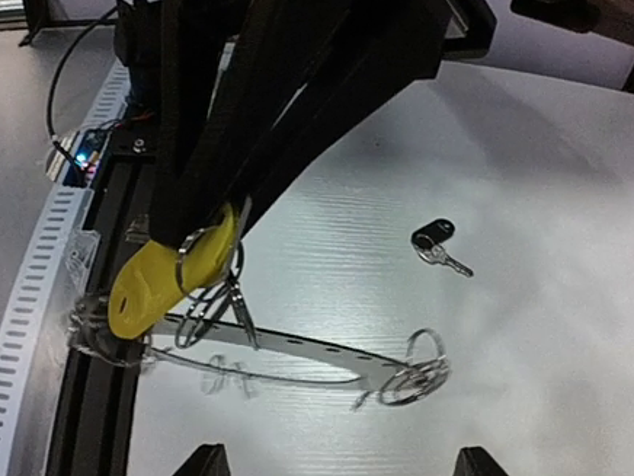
Say left or right: where is the silver key relative to the gripper in the picture? Answer in JSON.
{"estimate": "right"}

Horizontally, relative to the yellow tag, is the silver key left or right in the picture? Answer in JSON.
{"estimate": "right"}

Should the gripper move up or down in the image if it needs to get away from the yellow tag? Answer in JSON.
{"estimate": "down"}

What is the depth of the silver key relative to the yellow tag, as seen from the camera: farther or closer? Answer in JSON.
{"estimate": "farther"}

